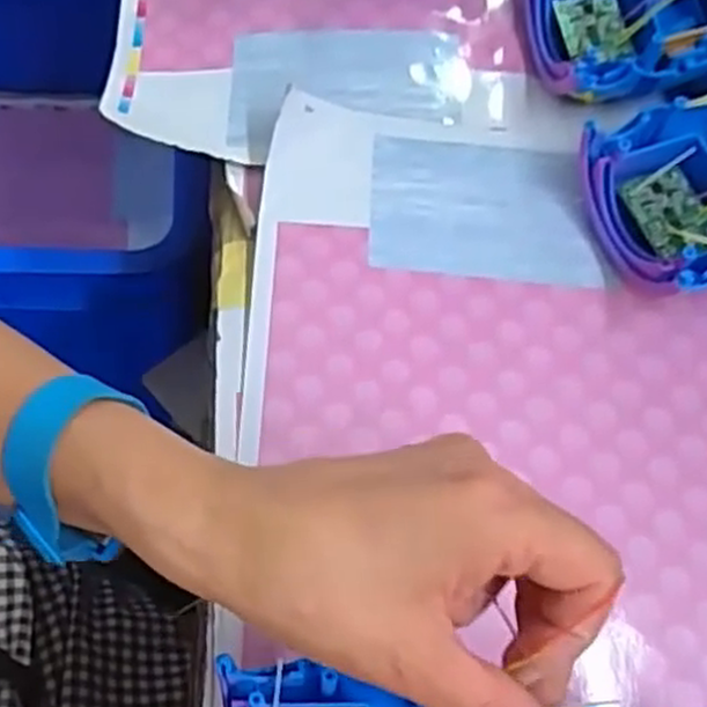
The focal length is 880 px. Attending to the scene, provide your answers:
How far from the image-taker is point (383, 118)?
431mm

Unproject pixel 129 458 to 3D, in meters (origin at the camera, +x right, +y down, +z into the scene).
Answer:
(-0.065, 0.030, 0.244)

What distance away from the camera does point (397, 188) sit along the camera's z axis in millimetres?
415

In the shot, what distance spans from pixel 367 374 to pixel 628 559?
4.84 inches

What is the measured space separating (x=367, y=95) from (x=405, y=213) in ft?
0.215

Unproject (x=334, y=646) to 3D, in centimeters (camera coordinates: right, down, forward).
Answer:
(-0.6, 7.9, 23.1)

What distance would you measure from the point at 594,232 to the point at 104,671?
35.2 cm

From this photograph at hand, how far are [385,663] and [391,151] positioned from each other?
257 millimetres

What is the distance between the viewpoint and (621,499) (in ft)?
1.187

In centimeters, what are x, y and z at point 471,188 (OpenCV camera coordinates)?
(4.9, -7.1, 42.1)

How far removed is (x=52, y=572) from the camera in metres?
0.514

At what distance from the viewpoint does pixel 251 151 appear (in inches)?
16.46

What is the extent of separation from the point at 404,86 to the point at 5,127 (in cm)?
66.4

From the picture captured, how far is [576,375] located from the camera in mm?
383

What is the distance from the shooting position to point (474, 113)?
44.2 cm

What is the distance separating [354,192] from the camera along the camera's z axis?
408mm

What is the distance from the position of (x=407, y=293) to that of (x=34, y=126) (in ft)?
2.335

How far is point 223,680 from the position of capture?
0.926ft
